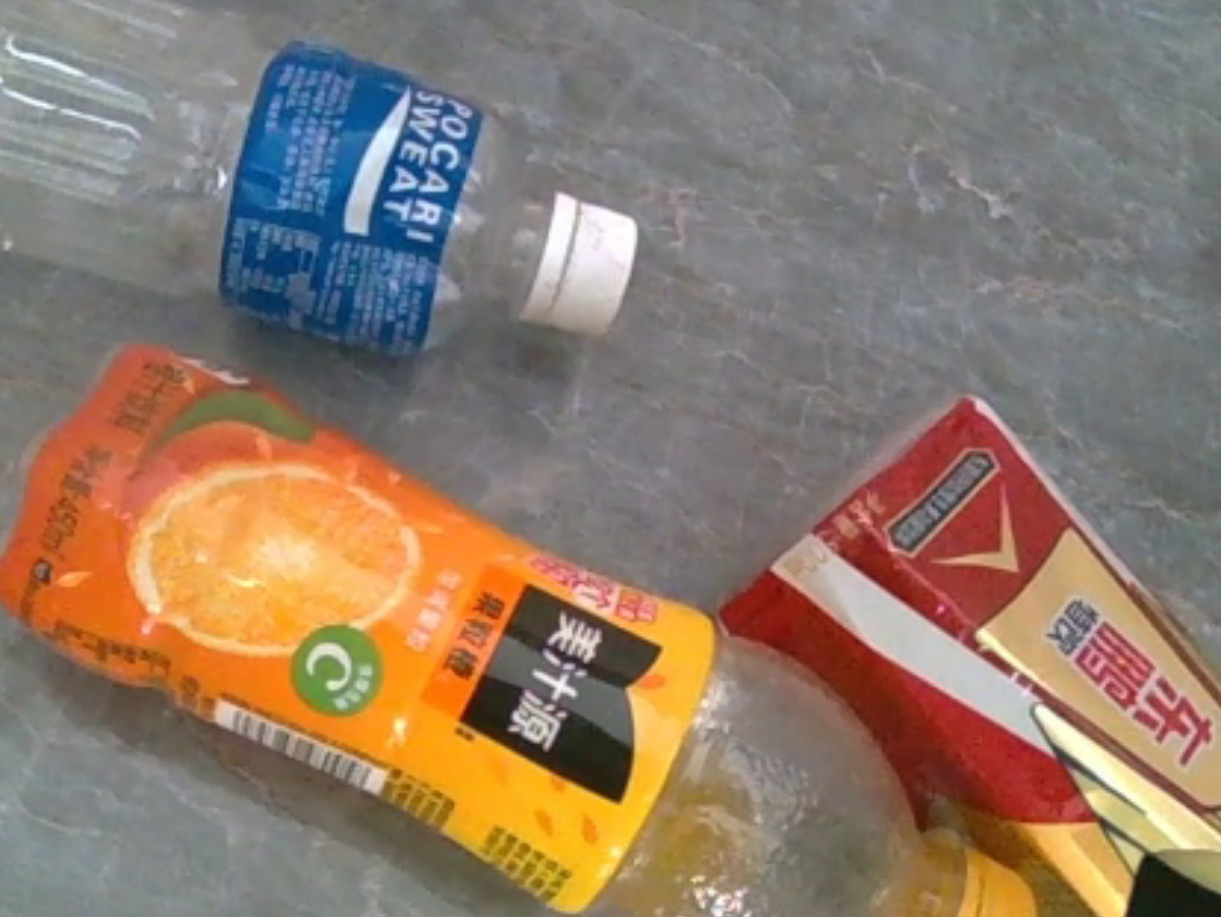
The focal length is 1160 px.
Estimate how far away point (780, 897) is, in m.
0.20
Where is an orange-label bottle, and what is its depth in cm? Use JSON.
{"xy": [461, 664], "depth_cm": 20.2}
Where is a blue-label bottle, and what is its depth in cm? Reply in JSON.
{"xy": [269, 193], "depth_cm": 24.0}
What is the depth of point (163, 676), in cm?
20.8
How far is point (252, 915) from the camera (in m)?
0.23
